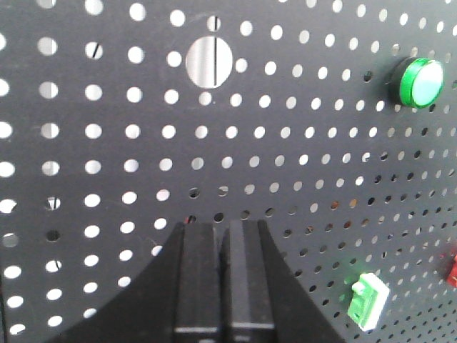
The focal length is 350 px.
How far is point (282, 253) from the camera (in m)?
0.22
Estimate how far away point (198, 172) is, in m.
0.18
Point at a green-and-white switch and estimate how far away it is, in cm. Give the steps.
Pixel: (368, 301)
Edge pixels: (356, 324), (376, 276)
Apparent span = sqrt((376 - 356)**2 + (324 - 276)**2) = 52 px
Real span ~ 3.9 cm
Distance = focal length * real span / apparent span = 350 * 3.9 / 52 = 26.2 cm
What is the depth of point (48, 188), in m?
0.15
